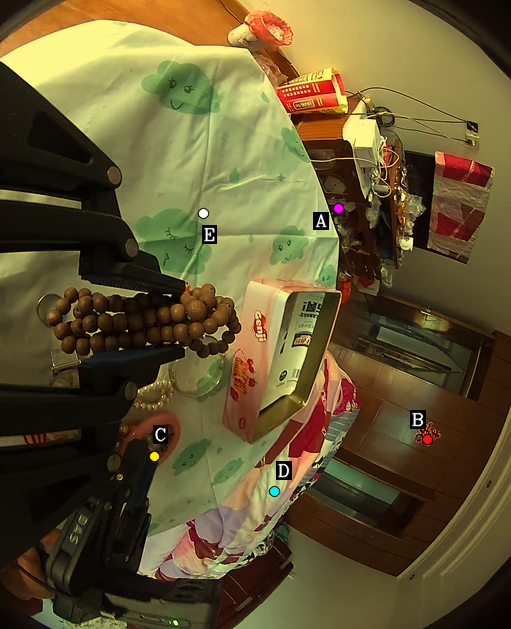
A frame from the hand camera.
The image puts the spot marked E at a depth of 6.8 inches.
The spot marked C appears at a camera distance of 6.9 inches.
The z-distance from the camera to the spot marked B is 77.1 inches.
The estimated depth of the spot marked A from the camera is 52.4 inches.
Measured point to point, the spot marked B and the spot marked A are 109.2 inches apart.
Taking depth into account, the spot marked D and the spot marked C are 28.8 inches apart.
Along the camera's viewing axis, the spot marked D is 26.8 inches out.
